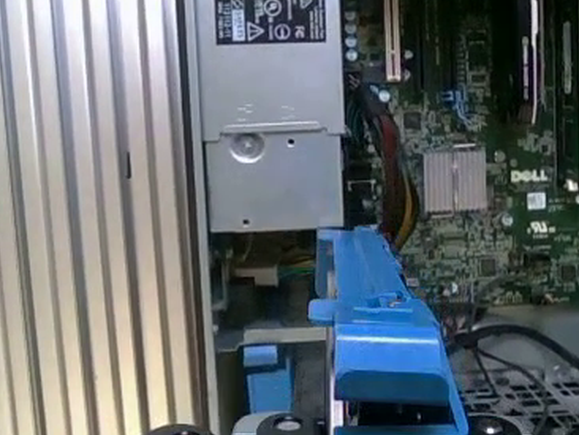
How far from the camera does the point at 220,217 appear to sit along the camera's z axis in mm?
301

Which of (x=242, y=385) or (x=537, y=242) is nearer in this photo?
(x=242, y=385)

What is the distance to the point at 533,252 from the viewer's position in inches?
17.69

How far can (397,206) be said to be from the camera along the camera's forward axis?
0.38 m

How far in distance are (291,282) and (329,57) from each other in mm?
147

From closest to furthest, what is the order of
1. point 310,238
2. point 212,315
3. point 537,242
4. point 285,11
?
point 285,11 < point 212,315 < point 310,238 < point 537,242

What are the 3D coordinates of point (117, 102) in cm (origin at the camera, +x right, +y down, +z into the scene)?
(-12.8, -8.7, 47.4)

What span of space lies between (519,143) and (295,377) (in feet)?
0.80

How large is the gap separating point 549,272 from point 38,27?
42.0 cm

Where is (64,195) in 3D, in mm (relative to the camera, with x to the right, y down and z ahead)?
(-170, -17, 481)

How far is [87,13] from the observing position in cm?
46.8

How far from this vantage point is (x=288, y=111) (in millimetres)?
294

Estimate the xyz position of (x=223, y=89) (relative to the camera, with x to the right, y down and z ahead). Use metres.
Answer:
(-0.030, -0.060, 0.293)

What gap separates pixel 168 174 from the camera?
478mm

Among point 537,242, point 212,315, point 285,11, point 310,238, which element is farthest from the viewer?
point 537,242

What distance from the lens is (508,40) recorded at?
1.268 ft

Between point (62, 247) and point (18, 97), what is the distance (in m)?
0.12

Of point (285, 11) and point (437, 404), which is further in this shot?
point (285, 11)

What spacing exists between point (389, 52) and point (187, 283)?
9.06 inches

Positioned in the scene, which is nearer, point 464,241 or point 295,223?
point 295,223

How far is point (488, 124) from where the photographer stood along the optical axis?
440 mm

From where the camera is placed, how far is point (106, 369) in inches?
19.34

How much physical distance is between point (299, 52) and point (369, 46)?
15.8 centimetres
